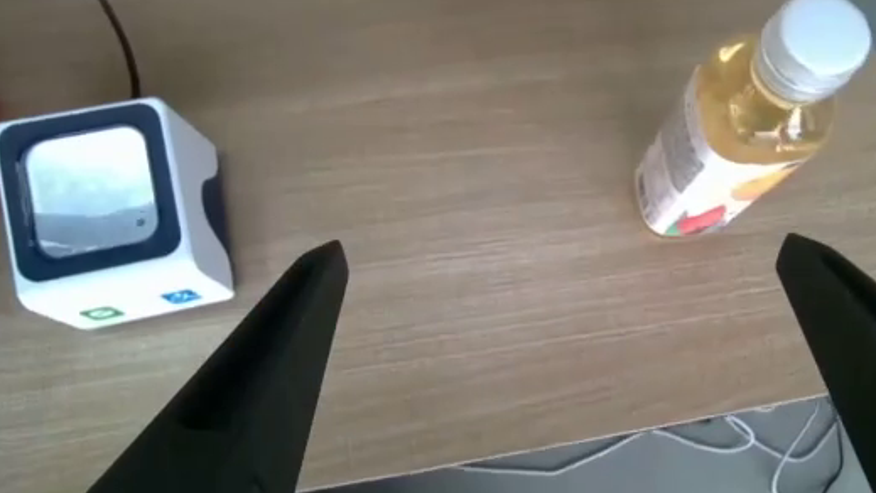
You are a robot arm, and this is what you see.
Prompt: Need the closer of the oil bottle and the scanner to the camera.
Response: oil bottle

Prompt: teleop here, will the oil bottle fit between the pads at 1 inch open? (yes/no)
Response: No.

